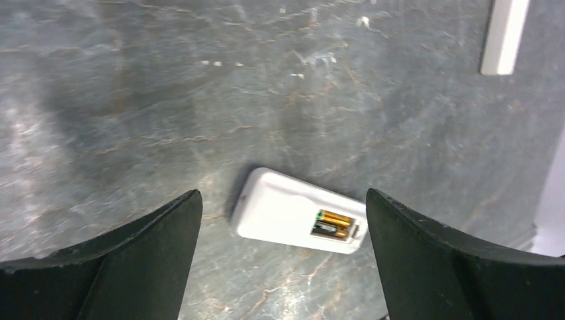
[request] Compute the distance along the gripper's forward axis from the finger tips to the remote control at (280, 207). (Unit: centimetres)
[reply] 2.1 centimetres
